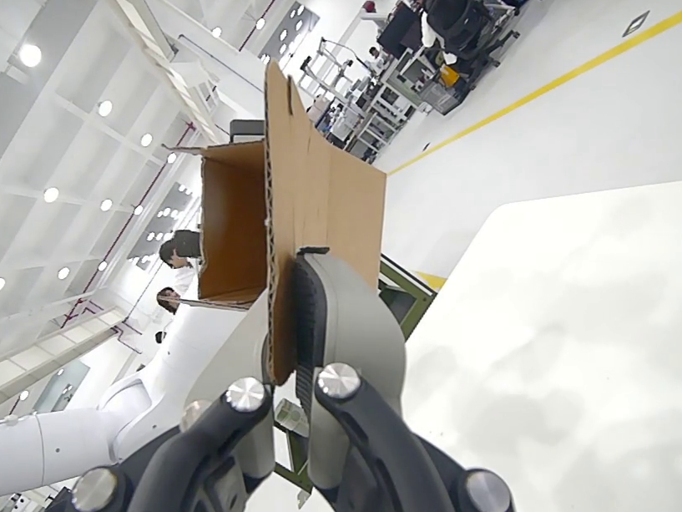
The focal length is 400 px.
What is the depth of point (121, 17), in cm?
411.8
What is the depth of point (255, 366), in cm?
9.7
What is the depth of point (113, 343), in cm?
602.8
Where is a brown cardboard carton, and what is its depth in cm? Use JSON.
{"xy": [286, 194], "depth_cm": 11.6}
